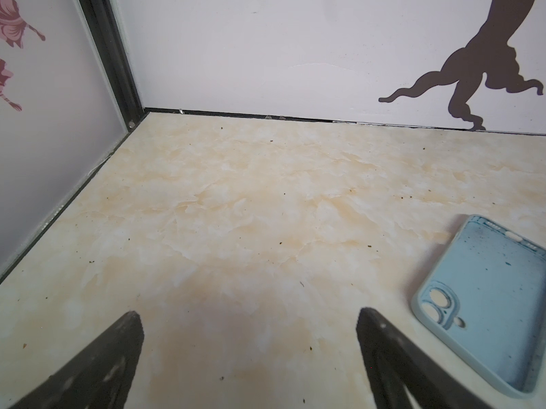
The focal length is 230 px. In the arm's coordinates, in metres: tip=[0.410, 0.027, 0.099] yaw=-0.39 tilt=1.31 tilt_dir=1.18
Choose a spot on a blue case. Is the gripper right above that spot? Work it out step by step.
Blue case: pixel (486, 299)
Going straight down, the gripper lands at: (246, 381)
Error right in the image ≈ 0.196 m
Error up in the image ≈ 0.048 m
Image right, in the arm's axes = (cos(yaw), sin(yaw)) = (cos(-0.39), sin(-0.39)) = (0.925, -0.380)
Image up, in the arm's axes = (-sin(yaw), cos(yaw)) = (0.380, 0.925)
Move = error right × image right + error up × image up = 0.196 × (0.925, -0.380) + 0.048 × (0.380, 0.925) = (0.200, -0.030) m
Target = tip + move = (0.410, 0.027) + (0.200, -0.030) = (0.610, -0.003) m
Length of the move = √(0.200² + (-0.030)²) = 0.202 m
Lined up (within 0.02 m)? 0.202 ≥ 0.02, so no
